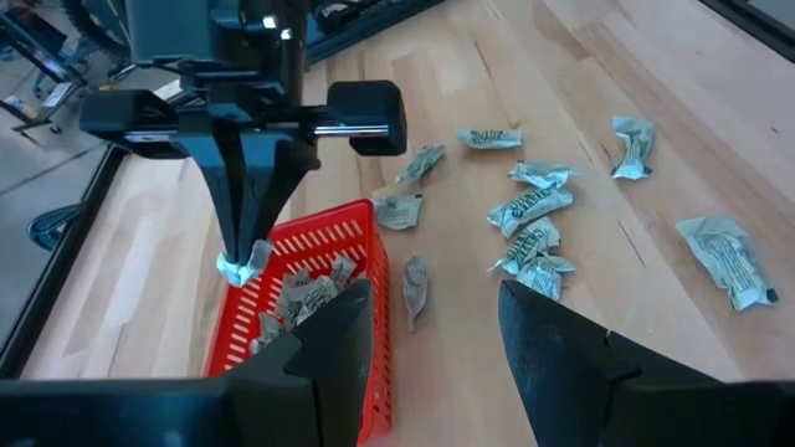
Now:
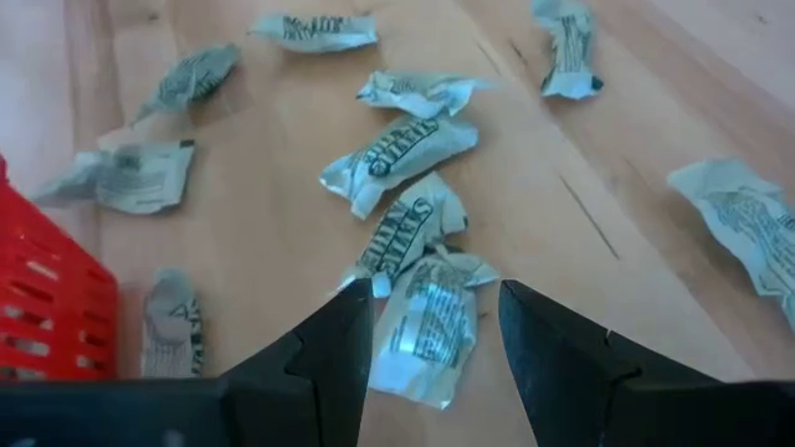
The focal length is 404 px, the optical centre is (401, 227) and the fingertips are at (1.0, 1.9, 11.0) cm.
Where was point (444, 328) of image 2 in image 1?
[542, 288]
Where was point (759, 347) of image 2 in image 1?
[715, 314]
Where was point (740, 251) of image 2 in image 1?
[709, 264]
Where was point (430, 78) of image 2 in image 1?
[548, 168]
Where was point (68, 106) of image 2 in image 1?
[357, 175]
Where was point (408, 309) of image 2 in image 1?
[526, 278]
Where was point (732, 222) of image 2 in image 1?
[707, 249]
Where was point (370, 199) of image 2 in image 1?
[511, 227]
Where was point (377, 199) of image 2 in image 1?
[515, 228]
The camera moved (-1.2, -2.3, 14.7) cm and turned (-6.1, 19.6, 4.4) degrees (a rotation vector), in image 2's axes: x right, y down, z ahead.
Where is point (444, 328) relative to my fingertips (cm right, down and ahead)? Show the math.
Same point in image 1: (542, 288)
Lens distortion: small
With the camera's turn undone = (542, 288) rotated by (6.1, -19.6, -4.4) degrees = (400, 237)
Parallax in y = 237 - 328 = -91 px
Pixels from centre = 237 - 227 = 10 px
Depth = (focal length * move down - pixels from centre * move ahead) / parallax = (404 * (-2.3) - 10 * 14.7) / (-91) = (-929.2 - 147) / (-91) = -1076.2 / (-91) = 11.8 cm
Right of the camera = (x - centre x) * depth / focal length = (444 - 401) * 11.8 / 404 = 1.3 cm
Down from the camera = (y - centre y) * depth / focal length = (328 - 227) * 11.8 / 404 = 3.0 cm
Offset = (right, down, depth) - fingertips = (1.3, 3.0, 11.8) - (1.0, 1.9, 11.0) = (0.3, 1.1, 0.8) cm
Between the fingers? maybe
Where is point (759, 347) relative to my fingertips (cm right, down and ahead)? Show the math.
Same point in image 1: (715, 314)
Lens distortion: small
With the camera's turn undone = (715, 314) rotated by (6.1, -19.6, -4.4) degrees = (535, 244)
Parallax in x = 535 - 759 = -224 px
Pixels from centre = 535 - 401 = 134 px
Depth = (focal length * move right - pixels from centre * move ahead) / parallax = (404 * (-1.2) - 134 * 14.7) / (-224) = (-484.8 - 1969.8) / (-224) = -2454.6 / (-224) = 11.0 cm
Right of the camera ~ 9.9 cm
Down from the camera ~ 3.3 cm
Offset = (right, down, depth) - fingertips = (9.9, 3.3, 11.0) - (1.0, 1.9, 11.0) = (8.9, 1.4, 0.0) cm
Between the fingers? no
